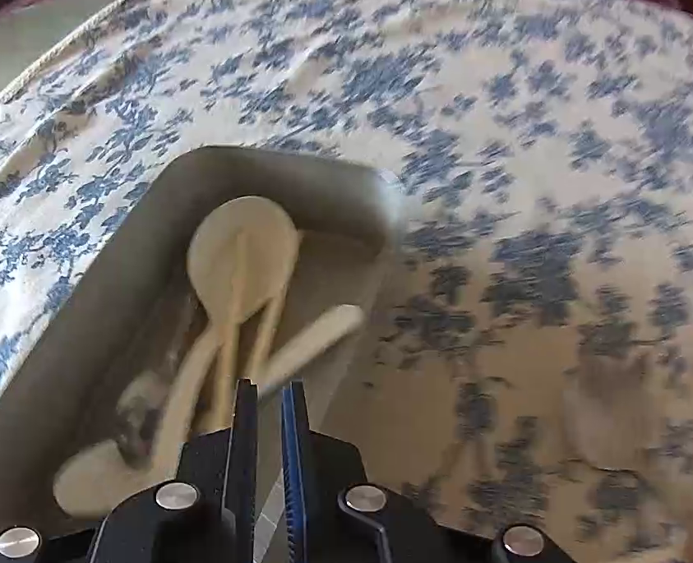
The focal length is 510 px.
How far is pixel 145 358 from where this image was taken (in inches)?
9.23

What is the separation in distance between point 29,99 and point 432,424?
1.685 ft

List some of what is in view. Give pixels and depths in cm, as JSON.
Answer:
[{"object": "cloth", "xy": [489, 89], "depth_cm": 35.5}]

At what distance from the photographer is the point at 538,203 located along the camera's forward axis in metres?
0.280

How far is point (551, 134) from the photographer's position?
0.318 m

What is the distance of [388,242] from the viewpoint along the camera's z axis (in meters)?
0.249

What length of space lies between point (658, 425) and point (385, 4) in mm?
455

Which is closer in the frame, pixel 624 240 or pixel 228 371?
pixel 228 371

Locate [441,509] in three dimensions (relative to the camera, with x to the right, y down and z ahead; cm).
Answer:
(4.0, 8.9, 18.4)

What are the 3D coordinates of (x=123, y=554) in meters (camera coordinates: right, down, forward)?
(-0.031, 0.041, 0.061)

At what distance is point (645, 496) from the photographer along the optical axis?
175mm

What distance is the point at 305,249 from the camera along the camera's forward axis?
266 millimetres

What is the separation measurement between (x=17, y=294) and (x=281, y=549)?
224 mm

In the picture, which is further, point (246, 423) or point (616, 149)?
point (616, 149)

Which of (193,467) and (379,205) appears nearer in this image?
(193,467)

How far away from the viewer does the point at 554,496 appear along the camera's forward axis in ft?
0.598

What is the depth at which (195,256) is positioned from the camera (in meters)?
0.247

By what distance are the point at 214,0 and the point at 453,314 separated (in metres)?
0.495
